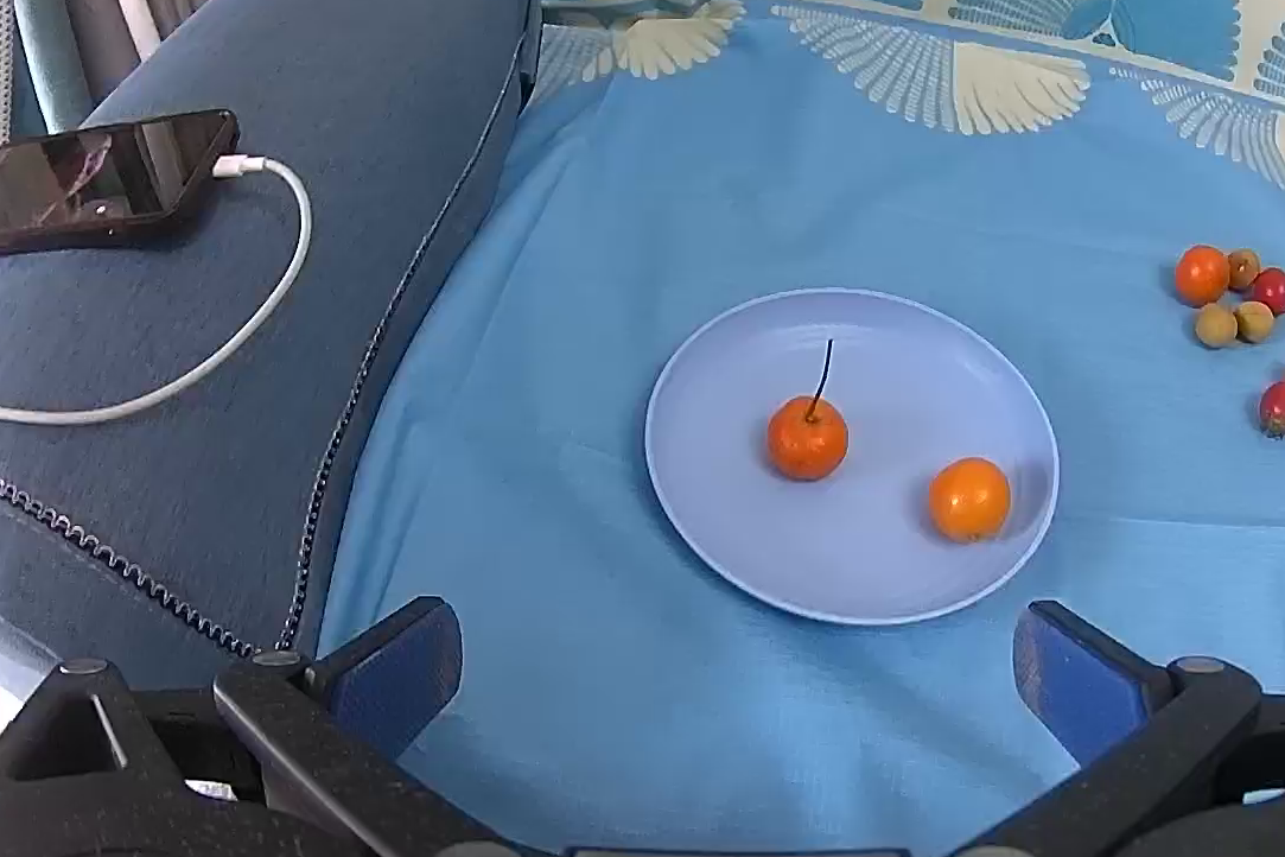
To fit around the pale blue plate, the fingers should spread 18.9 cm.
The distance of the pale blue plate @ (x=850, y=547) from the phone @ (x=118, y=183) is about 34.5 cm.
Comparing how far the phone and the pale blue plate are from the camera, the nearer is the phone.
